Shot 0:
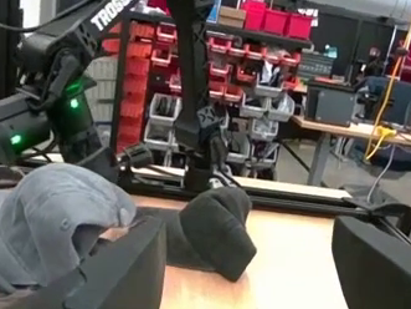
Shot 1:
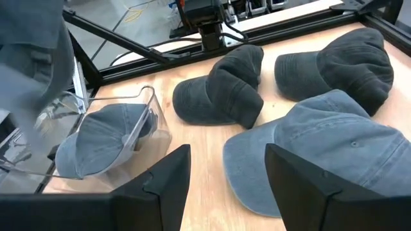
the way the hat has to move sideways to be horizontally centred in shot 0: right.
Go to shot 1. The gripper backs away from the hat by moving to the left.
